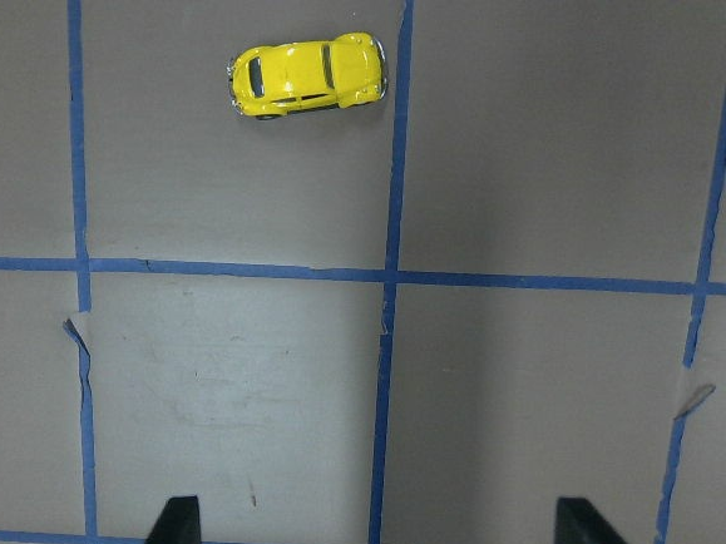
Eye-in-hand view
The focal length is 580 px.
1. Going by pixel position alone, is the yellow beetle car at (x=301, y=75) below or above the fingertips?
above
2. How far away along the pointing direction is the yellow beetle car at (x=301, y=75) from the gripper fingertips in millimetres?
261mm
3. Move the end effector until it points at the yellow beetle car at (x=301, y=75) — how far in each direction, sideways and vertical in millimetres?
left by 31mm, then up by 188mm
